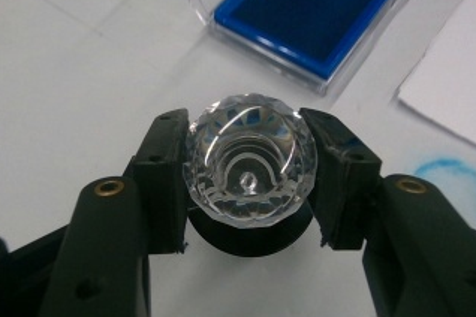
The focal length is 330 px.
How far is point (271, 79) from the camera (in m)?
0.197
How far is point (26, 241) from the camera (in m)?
0.178
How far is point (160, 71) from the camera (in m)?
0.210
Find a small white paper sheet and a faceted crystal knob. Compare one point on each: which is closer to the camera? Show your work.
Small white paper sheet: pixel (472, 85), depth ≈ 18.0 cm
Faceted crystal knob: pixel (250, 148), depth ≈ 9.1 cm
Compare the depths: 9.1 < 18.0
Closer to the camera: faceted crystal knob
